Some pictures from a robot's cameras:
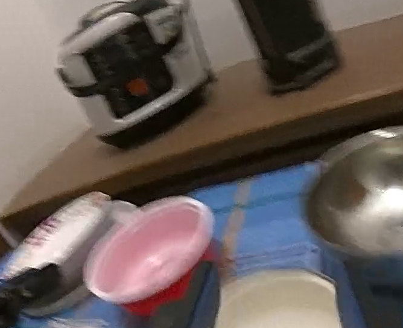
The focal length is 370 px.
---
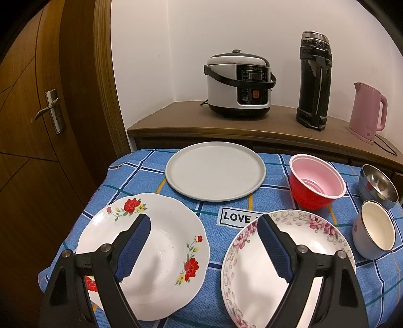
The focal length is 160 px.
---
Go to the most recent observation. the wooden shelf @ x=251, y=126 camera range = 0.391 m.
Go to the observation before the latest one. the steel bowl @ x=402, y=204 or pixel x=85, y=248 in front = The steel bowl @ x=402, y=204.
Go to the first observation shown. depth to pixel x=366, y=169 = 0.253 m.
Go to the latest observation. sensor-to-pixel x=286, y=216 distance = 0.184 m.
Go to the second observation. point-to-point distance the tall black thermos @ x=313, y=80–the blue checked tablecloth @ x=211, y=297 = 0.542 m.
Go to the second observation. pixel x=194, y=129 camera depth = 0.398 m.
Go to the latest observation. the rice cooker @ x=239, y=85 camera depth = 0.359 m.
